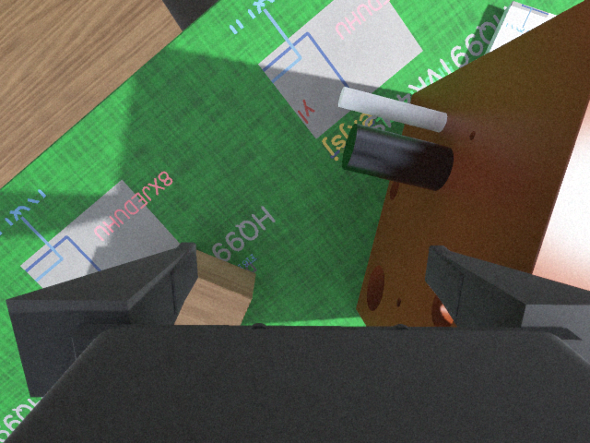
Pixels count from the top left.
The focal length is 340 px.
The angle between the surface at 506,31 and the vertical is 77 deg.
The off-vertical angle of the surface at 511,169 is 0 deg.
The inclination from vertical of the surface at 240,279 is 0 deg.
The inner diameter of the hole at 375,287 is 1.5 inches.
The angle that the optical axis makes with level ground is 81 deg.
